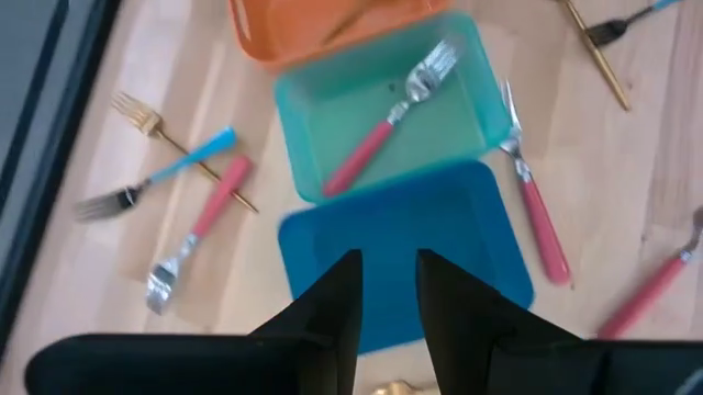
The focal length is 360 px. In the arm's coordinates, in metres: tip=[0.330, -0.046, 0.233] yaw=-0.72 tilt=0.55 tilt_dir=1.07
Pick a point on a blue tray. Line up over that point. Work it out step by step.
Blue tray: at (406, 252)
Going straight down, the gripper lands at: (400, 265)
Error right in the image ≈ 0.007 m
Error up in the image ≈ 0.012 m
Image right, in the arm's axes = (cos(yaw), sin(yaw)) = (cos(-0.72), sin(-0.72)) = (0.752, -0.659)
Image up, in the arm's axes = (-sin(yaw), cos(yaw)) = (0.659, 0.752)
Move = error right × image right + error up × image up = 0.007 × (0.752, -0.659) + 0.012 × (0.659, 0.752) = (0.013, 0.004) m
New position = tip + move = (0.330, -0.046) + (0.013, 0.004) = (0.343, -0.042) m
Length of the move = √(0.013² + 0.004²) = 0.014 m
Already lined up (within 0.02 m)? 0.014 < 0.02, so yes
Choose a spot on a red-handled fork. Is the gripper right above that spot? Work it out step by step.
Red-handled fork: at (385, 132)
Going straight down, the gripper lands at: (400, 265)
Error right in the image ≈ -0.011 m
Error up in the image ≈ 0.131 m
Image right, in the arm's axes = (cos(yaw), sin(yaw)) = (cos(-0.72), sin(-0.72)) = (0.752, -0.659)
Image up, in the arm's axes = (-sin(yaw), cos(yaw)) = (0.659, 0.752)
Move = error right × image right + error up × image up = -0.011 × (0.752, -0.659) + 0.131 × (0.659, 0.752) = (0.078, 0.106) m
New position = tip + move = (0.330, -0.046) + (0.078, 0.106) = (0.408, 0.060) m
Length of the move = √(0.078² + 0.106²) = 0.132 m
Lined up (within 0.02 m)? 0.132 ≥ 0.02, so no
